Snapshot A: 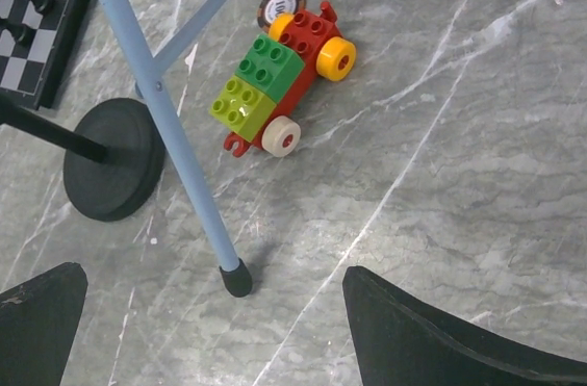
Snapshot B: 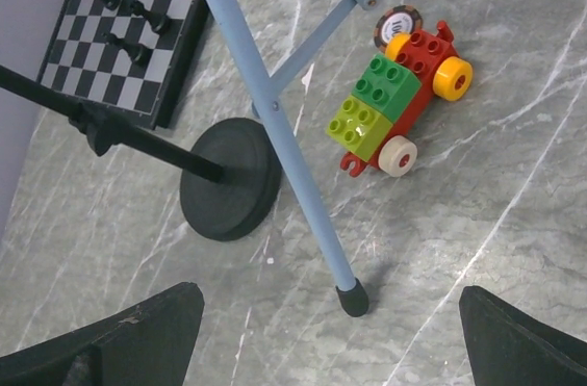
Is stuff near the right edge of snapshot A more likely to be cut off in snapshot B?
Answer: yes
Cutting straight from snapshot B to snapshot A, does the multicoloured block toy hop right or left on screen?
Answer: left
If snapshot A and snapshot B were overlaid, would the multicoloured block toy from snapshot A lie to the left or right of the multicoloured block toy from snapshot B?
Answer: left
